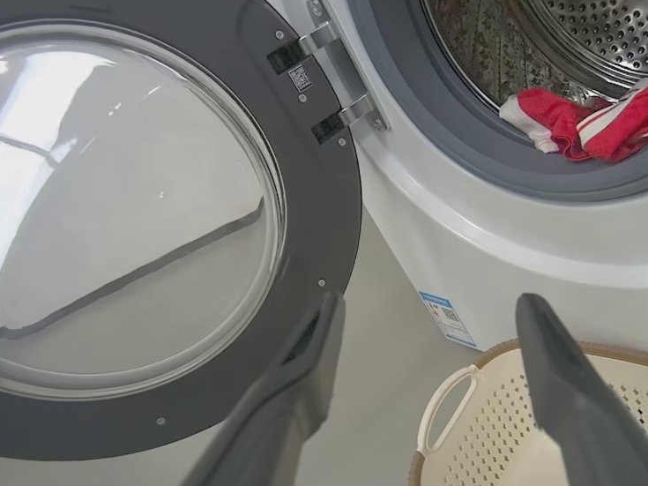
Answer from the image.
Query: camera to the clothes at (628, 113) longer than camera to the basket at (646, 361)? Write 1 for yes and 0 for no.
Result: 0
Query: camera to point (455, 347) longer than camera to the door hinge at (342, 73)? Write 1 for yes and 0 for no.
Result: 1
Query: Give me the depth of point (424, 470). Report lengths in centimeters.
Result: It's about 38.8 cm away.
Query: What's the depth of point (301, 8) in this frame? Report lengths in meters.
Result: Roughly 0.391 m from the viewpoint.
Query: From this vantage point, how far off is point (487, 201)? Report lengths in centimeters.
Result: Depth: 37.6 cm.
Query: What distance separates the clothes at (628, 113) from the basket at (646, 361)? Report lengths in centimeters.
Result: That's roughly 20.8 cm.
